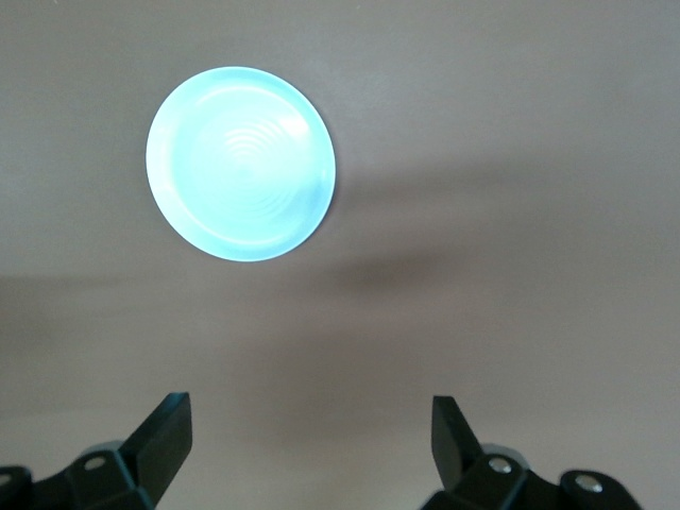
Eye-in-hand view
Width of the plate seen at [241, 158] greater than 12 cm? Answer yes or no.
yes
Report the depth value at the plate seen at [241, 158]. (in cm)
roughly 41.2 cm
